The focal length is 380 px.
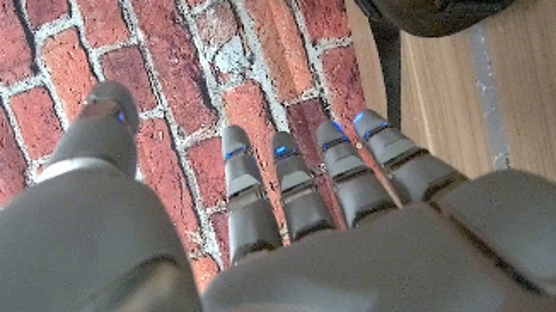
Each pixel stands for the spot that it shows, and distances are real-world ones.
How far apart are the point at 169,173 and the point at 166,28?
17.9cm

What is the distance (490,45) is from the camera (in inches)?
8.88

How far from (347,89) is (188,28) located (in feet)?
0.74

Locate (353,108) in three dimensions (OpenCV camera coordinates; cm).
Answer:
(10.1, -6.0, 51.2)

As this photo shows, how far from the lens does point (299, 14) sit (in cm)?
50.0

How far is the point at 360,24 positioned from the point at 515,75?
10.45 inches

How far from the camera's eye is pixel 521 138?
0.22 metres

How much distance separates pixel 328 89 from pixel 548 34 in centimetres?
33.4

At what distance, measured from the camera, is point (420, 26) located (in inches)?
8.54

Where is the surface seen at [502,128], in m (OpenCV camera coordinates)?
(0.135, -0.016, 0.235)

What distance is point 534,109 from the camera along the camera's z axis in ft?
0.67

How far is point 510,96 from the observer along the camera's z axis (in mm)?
220

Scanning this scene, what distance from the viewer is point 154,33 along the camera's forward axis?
0.49 meters

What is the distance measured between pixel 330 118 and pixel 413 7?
0.31 metres

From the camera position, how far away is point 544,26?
18.2cm

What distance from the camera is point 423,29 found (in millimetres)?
219

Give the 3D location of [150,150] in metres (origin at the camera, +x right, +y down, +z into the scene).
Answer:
(-0.175, -0.007, 0.512)

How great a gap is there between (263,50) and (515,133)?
338 millimetres
